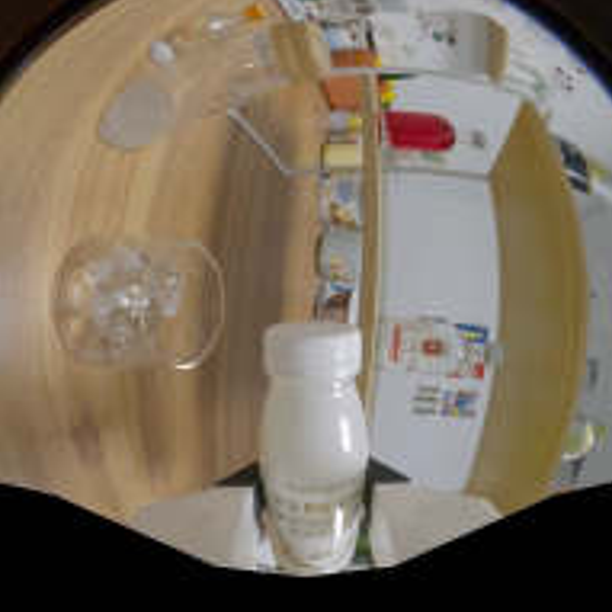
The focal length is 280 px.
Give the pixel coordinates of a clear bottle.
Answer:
[427, 347]

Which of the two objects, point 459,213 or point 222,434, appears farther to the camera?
point 459,213

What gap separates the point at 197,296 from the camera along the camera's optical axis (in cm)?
16.2

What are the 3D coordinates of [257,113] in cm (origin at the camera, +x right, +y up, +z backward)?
(-6.4, 26.5, -31.1)

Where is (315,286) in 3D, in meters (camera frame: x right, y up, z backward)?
(0.021, 0.043, -0.618)

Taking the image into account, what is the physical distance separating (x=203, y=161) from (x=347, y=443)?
26.1 centimetres

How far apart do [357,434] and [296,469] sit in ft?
0.084

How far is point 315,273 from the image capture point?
0.612 m

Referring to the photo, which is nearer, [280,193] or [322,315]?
[280,193]

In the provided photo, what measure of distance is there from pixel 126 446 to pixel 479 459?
0.402m

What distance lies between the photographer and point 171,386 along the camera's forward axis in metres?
0.214

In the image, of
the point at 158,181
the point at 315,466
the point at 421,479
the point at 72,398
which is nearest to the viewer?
the point at 315,466

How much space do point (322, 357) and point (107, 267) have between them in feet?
0.349

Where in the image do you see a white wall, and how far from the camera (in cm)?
(450, 254), 182.5 cm

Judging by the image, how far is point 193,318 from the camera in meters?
0.160

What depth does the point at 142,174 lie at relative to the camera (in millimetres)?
166

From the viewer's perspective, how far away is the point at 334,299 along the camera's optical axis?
582 millimetres

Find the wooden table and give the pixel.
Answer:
(91, 430)

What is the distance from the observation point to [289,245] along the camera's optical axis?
45.9cm

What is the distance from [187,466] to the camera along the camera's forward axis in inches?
8.88
